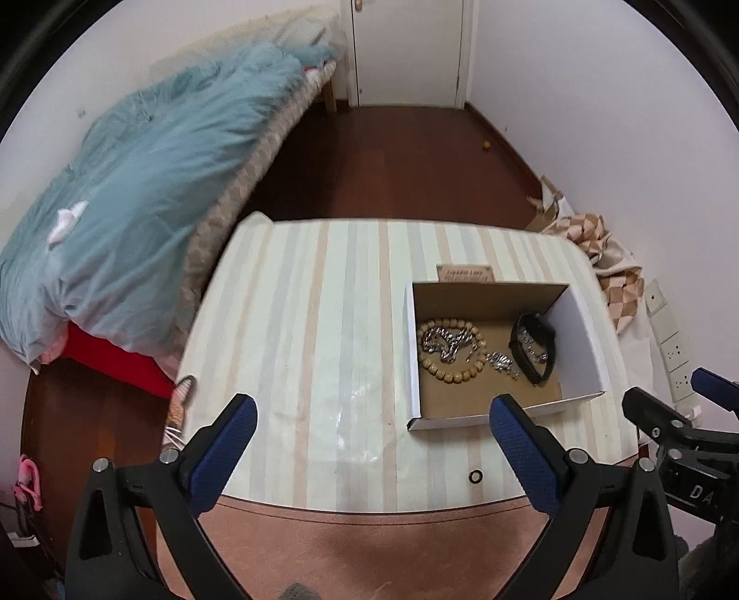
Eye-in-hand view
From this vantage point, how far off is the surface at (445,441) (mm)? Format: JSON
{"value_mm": 243}

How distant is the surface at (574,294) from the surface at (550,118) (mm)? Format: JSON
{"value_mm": 1227}

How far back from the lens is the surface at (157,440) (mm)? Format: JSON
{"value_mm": 624}

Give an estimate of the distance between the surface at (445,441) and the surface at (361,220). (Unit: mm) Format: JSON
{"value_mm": 312}

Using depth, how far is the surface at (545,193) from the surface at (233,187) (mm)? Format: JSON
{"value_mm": 957}

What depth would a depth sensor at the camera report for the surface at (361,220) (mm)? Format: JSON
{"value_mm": 399}

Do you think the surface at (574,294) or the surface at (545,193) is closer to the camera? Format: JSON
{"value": "surface at (574,294)"}

